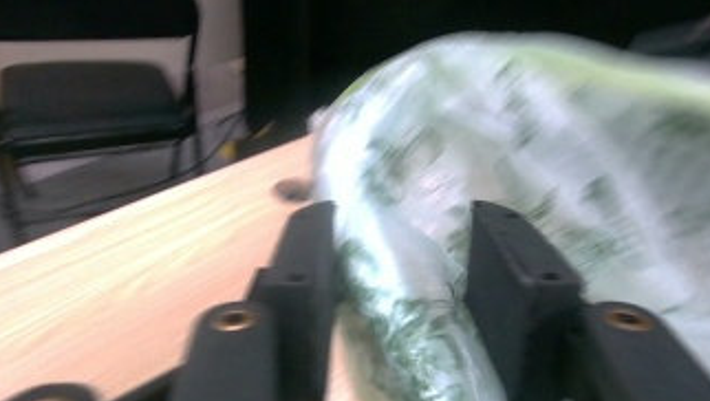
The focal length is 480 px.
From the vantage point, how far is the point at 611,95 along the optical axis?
0.19 metres

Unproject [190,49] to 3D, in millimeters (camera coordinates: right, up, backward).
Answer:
(-380, 349, -1114)

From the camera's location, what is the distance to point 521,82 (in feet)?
0.63

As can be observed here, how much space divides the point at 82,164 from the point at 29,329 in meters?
1.46

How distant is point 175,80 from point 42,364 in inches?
43.48

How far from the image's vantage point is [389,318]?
0.10m

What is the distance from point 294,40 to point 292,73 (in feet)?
0.38

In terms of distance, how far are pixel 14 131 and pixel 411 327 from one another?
1186mm

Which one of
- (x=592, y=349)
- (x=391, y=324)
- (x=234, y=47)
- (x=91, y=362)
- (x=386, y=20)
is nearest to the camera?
(x=592, y=349)

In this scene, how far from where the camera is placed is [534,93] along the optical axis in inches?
7.54

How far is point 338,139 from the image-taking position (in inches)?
6.47

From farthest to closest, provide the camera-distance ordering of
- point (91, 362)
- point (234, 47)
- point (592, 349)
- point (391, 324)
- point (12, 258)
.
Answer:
point (234, 47) > point (12, 258) > point (91, 362) > point (391, 324) > point (592, 349)

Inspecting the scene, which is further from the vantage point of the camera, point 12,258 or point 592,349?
point 12,258

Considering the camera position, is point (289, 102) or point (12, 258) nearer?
point (12, 258)

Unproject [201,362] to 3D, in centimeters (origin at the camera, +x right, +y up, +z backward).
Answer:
(-2.0, -2.1, -6.1)

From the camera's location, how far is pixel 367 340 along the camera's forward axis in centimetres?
9.8

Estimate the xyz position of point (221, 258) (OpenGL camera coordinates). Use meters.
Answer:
(-0.128, -0.056, -0.458)

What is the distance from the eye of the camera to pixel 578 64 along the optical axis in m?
0.20

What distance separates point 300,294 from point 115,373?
34.0 centimetres

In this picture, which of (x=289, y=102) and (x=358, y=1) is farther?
(x=289, y=102)

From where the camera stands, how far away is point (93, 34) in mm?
964

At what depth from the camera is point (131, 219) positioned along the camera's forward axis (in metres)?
0.49

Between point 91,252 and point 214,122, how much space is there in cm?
165.5
